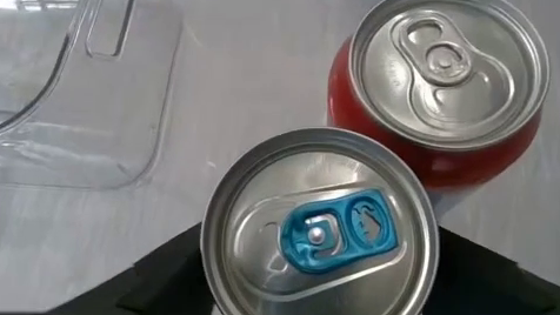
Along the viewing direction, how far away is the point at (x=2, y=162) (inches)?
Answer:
10.3 inches
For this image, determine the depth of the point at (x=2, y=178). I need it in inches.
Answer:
10.2 inches
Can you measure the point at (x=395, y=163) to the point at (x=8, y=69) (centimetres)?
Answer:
31.5 centimetres
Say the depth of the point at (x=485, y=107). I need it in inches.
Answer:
4.2 inches
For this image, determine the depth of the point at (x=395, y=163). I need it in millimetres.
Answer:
85 millimetres
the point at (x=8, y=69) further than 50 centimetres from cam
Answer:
nope
